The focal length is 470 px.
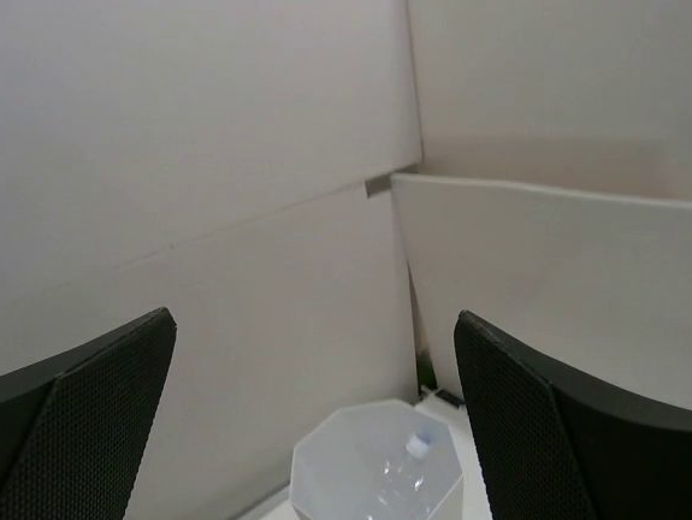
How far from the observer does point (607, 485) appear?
0.222 feet

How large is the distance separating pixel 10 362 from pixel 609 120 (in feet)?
2.892

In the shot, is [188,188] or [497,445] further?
[188,188]

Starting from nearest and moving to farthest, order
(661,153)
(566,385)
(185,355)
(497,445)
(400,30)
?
(566,385)
(497,445)
(661,153)
(185,355)
(400,30)

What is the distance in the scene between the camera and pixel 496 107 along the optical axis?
77.2 cm

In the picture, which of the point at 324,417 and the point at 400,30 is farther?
the point at 324,417

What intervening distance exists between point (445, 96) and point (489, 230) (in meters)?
0.257

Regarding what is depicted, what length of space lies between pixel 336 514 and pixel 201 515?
0.383m

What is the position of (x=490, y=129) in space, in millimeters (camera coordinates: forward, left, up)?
(799, -242, 219)

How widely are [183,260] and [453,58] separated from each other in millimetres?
558

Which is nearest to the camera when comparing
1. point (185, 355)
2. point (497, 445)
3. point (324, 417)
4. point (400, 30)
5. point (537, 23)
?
point (497, 445)

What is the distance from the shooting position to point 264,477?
3.119 feet

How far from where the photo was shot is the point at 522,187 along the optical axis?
2.309 ft

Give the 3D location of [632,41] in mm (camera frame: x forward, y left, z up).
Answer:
(582, -349, 266)

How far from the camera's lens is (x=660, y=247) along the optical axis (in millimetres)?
571

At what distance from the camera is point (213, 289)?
0.780m

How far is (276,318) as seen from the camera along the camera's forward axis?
0.869 meters

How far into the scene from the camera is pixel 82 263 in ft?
2.143

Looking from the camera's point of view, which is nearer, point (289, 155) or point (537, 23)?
point (537, 23)

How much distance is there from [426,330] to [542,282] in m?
0.379

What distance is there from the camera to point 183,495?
0.854 meters

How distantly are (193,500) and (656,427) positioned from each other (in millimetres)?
972

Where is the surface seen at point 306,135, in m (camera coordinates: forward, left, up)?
(0.802, 0.068, 0.211)
